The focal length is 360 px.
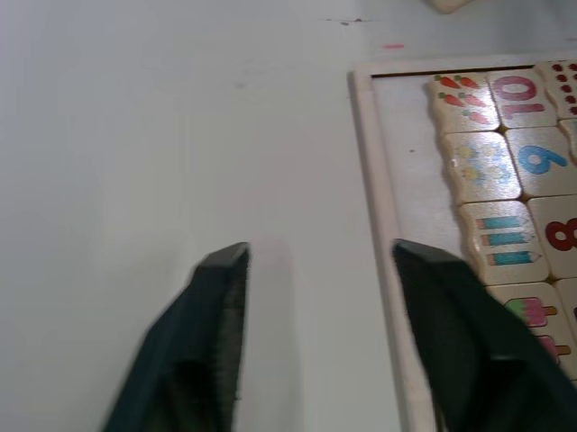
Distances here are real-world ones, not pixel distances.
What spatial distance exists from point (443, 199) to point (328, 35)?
0.12m

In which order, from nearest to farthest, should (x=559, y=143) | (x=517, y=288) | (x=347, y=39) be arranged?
(x=517, y=288) < (x=559, y=143) < (x=347, y=39)

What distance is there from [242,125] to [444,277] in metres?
0.14

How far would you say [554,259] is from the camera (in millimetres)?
144

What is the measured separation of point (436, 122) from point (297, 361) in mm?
129

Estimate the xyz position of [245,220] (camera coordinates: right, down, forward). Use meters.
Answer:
(-0.019, 0.002, 0.160)

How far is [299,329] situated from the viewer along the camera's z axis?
0.459 ft

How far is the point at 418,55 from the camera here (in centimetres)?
19.5

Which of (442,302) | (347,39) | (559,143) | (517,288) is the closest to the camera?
(442,302)

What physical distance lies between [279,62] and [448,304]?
0.17 metres

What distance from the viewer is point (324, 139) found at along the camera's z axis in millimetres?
176

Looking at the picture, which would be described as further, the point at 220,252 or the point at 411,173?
the point at 411,173

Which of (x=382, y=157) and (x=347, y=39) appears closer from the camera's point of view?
(x=382, y=157)

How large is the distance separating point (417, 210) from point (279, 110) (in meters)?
0.09

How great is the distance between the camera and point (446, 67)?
0.620 ft

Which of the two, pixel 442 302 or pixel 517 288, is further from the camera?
pixel 517 288

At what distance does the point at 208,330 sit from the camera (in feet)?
0.21

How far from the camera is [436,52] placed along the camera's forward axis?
0.20 metres

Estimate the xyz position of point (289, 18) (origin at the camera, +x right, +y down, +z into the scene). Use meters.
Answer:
(0.001, -0.117, 0.209)

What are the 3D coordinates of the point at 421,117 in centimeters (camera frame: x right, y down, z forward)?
(6.6, -4.9, 17.7)

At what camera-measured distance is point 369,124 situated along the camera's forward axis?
0.18 meters

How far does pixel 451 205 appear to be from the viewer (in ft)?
0.52
